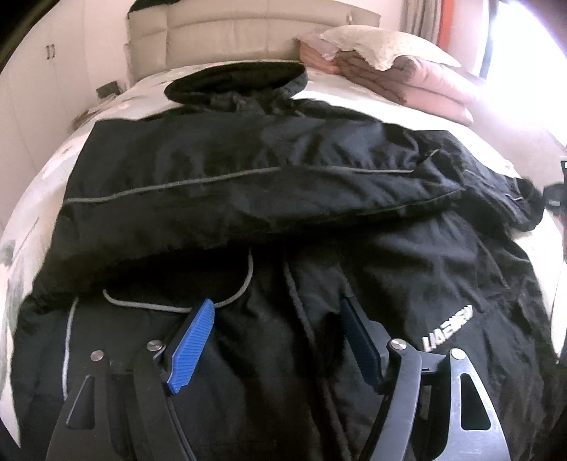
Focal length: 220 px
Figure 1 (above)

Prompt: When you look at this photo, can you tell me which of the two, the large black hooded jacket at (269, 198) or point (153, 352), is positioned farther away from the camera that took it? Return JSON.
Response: {"estimate": "large black hooded jacket at (269, 198)"}

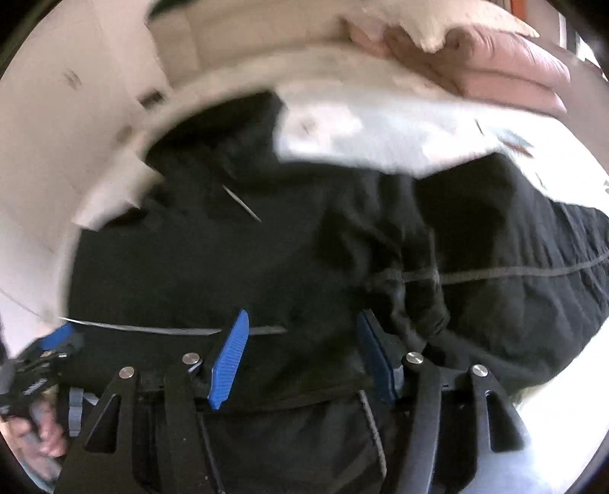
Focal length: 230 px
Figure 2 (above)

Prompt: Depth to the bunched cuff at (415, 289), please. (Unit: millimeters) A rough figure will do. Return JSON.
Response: {"estimate_mm": 154}

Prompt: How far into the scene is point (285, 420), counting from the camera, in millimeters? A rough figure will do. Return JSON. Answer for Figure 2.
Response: {"estimate_mm": 131}

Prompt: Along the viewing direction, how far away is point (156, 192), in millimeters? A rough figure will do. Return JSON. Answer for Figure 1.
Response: {"estimate_mm": 141}

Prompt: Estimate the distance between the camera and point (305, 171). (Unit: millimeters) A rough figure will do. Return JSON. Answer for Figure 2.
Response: {"estimate_mm": 243}

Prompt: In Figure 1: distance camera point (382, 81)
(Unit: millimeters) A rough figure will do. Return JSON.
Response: {"estimate_mm": 606}

